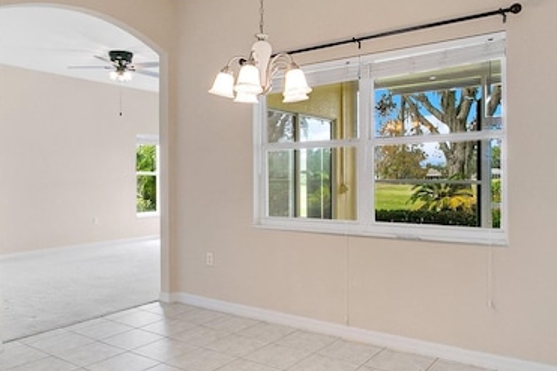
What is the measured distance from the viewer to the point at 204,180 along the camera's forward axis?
4388 mm

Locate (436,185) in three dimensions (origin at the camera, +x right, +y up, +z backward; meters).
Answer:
(1.10, 0.00, -3.27)

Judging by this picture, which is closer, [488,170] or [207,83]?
[488,170]

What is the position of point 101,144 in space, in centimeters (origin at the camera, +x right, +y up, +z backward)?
(-317, 72, -820)

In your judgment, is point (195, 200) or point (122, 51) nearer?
point (195, 200)

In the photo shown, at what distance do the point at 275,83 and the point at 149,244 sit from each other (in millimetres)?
5531

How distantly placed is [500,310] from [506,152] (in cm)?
99

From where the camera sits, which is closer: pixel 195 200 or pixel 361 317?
pixel 361 317

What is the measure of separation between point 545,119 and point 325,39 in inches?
66.3

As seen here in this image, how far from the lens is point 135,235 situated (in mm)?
8882

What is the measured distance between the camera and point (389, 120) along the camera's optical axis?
348 centimetres

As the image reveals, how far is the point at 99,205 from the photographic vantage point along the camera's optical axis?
8.21m

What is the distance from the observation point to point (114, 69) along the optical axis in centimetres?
650

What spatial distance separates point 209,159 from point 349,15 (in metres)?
1.78

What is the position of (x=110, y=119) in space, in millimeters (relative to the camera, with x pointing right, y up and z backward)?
(-3057, 1197, -8339)

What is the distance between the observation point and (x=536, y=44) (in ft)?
9.30

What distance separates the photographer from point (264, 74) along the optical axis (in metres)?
2.33

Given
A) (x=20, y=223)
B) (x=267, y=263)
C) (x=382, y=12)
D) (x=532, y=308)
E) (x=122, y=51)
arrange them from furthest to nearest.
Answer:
(x=20, y=223) > (x=122, y=51) > (x=267, y=263) > (x=382, y=12) > (x=532, y=308)

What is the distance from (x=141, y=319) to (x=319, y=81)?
2.55m

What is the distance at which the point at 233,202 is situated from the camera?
13.8ft

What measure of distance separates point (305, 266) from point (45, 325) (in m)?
2.25

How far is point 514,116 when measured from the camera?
2.91 meters

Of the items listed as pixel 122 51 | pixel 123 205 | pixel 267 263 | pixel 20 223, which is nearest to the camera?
pixel 267 263
